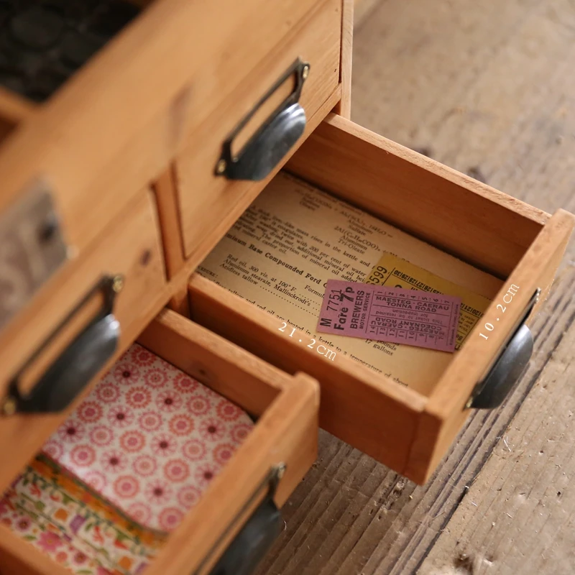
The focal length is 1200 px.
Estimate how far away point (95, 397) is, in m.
0.560
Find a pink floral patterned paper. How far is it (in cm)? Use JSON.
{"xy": [149, 438], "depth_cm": 54.7}
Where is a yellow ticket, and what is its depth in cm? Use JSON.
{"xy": [431, 284], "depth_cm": 61.9}
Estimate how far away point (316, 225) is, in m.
0.641
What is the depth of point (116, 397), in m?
0.560
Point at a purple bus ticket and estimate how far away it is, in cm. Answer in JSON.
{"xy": [390, 314], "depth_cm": 60.5}
